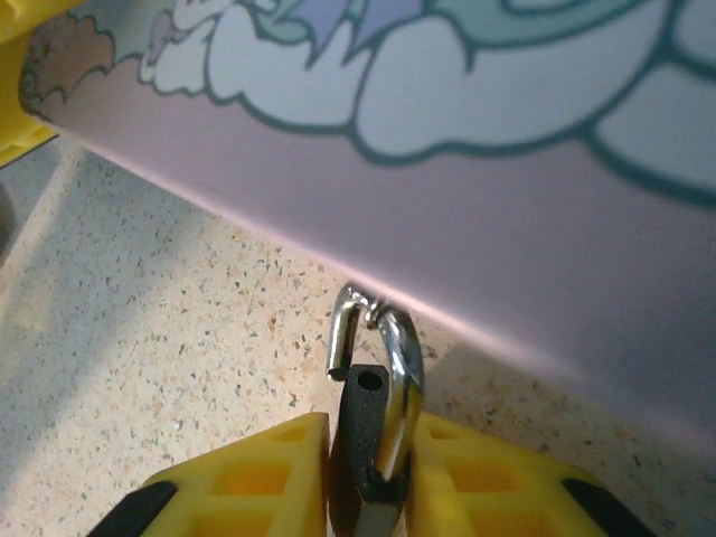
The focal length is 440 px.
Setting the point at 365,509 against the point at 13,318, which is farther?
the point at 13,318

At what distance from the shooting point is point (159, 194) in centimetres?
19.5

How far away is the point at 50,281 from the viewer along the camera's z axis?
0.802 ft

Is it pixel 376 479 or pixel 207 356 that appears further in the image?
pixel 207 356

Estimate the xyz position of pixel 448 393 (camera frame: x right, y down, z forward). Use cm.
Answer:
(2.0, 2.8, 10.1)

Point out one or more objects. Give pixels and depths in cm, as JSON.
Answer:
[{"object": "padlock", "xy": [364, 442], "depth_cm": 7.6}]

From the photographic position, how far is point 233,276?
15.3 centimetres

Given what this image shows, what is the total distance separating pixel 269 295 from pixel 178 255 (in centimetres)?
5.8

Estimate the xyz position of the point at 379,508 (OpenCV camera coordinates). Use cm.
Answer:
(0.3, 4.0, 7.3)

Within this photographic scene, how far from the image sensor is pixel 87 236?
229 millimetres

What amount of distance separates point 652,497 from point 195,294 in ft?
0.482

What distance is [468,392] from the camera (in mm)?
98

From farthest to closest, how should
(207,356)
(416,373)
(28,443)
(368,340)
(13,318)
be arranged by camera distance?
1. (13,318)
2. (28,443)
3. (207,356)
4. (368,340)
5. (416,373)

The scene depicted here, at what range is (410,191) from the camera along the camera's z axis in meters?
0.033

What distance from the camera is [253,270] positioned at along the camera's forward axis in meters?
0.148

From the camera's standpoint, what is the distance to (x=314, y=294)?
0.130 m

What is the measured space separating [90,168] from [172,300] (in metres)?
0.128

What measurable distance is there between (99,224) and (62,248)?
4.1 cm
